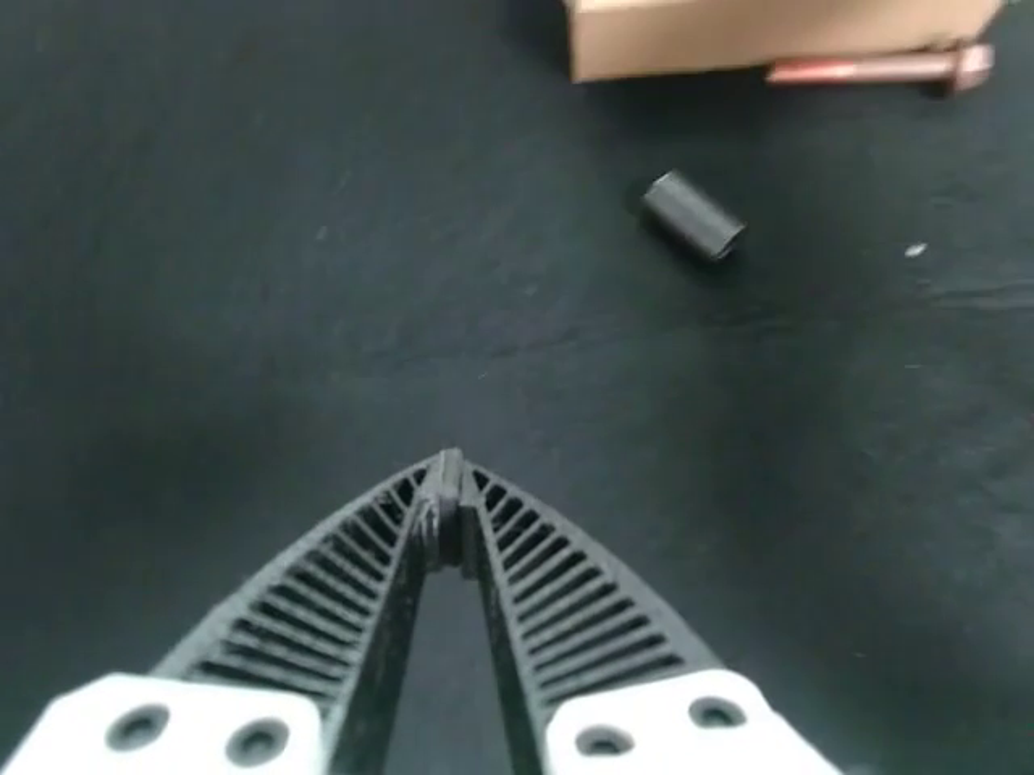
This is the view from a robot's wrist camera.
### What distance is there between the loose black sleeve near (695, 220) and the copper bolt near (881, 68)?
Somewhere around 9.6 cm.

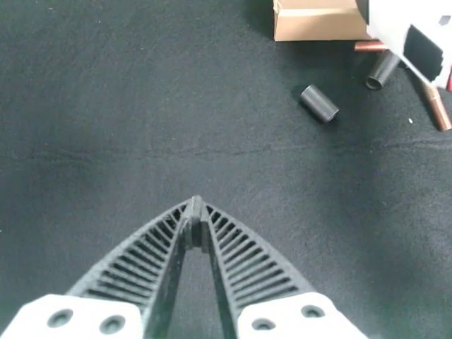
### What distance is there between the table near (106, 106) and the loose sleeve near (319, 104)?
Somewhere around 19.8 cm.

